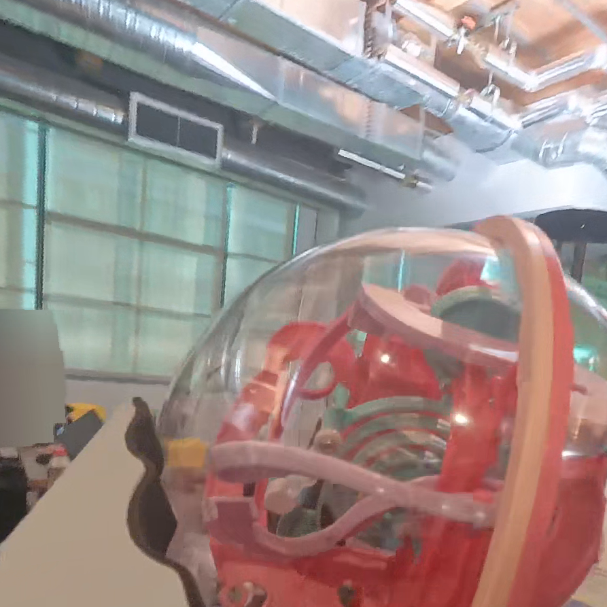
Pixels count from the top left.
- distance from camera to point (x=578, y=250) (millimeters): 2237
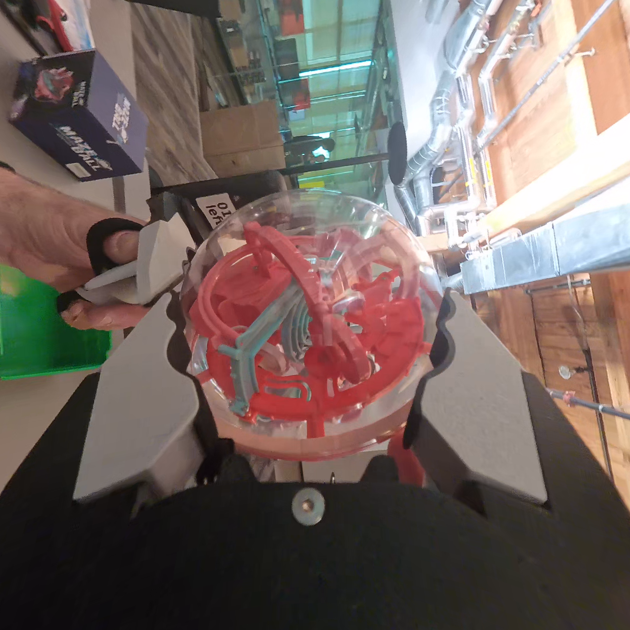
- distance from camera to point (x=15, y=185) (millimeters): 200
